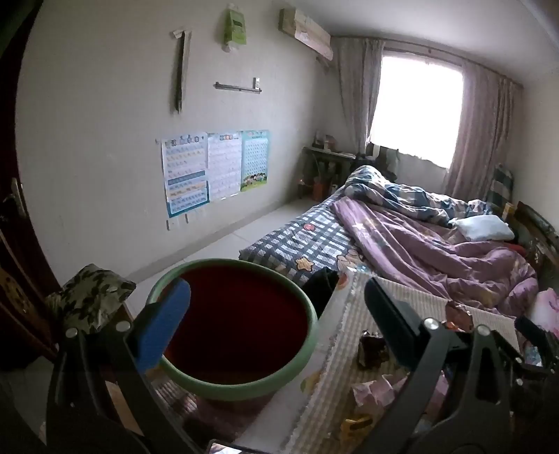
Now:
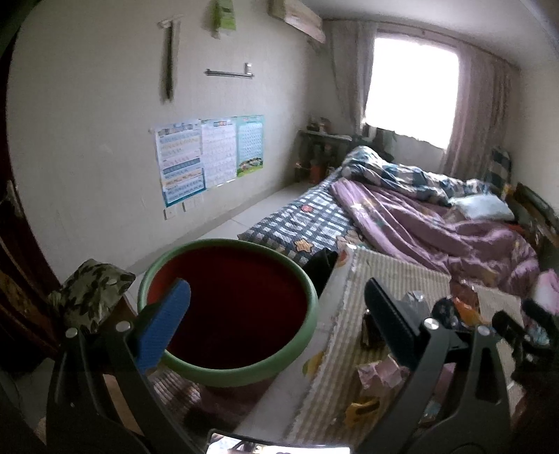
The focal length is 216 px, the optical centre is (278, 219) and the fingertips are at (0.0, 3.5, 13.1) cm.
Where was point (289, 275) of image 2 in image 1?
[289, 296]
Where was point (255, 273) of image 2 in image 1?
[256, 292]
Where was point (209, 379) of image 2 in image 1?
[208, 392]
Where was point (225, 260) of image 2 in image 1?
[227, 277]
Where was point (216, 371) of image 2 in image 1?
[216, 386]
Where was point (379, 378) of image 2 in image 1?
[373, 397]
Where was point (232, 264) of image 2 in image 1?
[234, 282]
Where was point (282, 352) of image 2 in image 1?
[283, 369]
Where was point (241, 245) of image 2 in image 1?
[244, 264]
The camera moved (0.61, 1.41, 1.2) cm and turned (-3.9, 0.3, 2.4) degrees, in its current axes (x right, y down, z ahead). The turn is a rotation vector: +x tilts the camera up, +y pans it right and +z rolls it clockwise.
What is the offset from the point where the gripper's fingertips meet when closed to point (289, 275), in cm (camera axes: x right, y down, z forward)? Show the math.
In image 1: (289, 296)
Lens distortion: small
With the camera's turn undone = (289, 296) rotated by (3.9, -0.3, -2.4) degrees = (290, 279)
Parallax in y = 279 - 275 = 4 px, too small to triangulate
Depth by eye ~ 33.0 cm
Right of the camera ~ 1.6 cm
Down from the camera ~ 8.8 cm
Offset = (right, down, depth) - fingertips = (1.6, 8.8, 33.0) - (0.0, 3.5, 13.1) = (1.6, 5.3, 19.9) cm
Between the fingers? no
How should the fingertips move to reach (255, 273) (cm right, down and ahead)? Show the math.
In image 1: (256, 292)
Lens distortion: small
With the camera's turn undone = (256, 292) rotated by (3.9, -0.3, -2.4) degrees = (258, 277)
Parallax in y = 277 - 273 = 4 px, too small to triangulate
Depth by eye ~ 36.8 cm
Right of the camera ~ -4.0 cm
Down from the camera ~ 9.6 cm
Offset = (right, down, depth) - fingertips = (-4.0, 9.6, 36.8) - (0.0, 3.5, 13.1) = (-4.0, 6.1, 23.7) cm
Between the fingers? no
